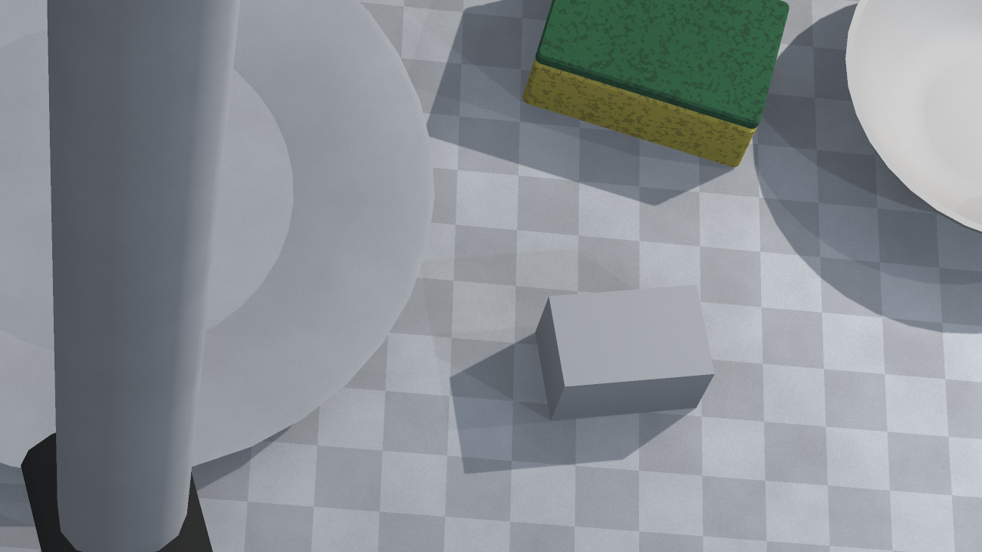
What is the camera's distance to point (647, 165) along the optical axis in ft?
3.482

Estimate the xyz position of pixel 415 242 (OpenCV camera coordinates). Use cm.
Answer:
(-2.9, -1.3, 101.1)

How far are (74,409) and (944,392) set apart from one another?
0.439m

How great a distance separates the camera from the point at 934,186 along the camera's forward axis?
1066mm

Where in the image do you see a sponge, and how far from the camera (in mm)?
(662,69), 1036 mm

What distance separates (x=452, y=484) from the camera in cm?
98.9

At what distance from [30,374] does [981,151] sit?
0.399m

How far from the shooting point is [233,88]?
104.5 cm

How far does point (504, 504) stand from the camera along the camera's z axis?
3.241 ft

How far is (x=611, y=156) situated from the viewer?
1.061 m

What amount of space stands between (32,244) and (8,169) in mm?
34

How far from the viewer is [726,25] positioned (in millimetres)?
1049

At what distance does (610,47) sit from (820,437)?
17.4 centimetres

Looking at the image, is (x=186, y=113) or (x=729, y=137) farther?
(x=729, y=137)

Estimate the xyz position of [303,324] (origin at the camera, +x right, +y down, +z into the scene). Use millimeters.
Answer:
(-71, 19, 996)

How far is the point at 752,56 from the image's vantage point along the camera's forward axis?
1045mm

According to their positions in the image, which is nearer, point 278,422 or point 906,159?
point 278,422

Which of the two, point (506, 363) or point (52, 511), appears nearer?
point (52, 511)
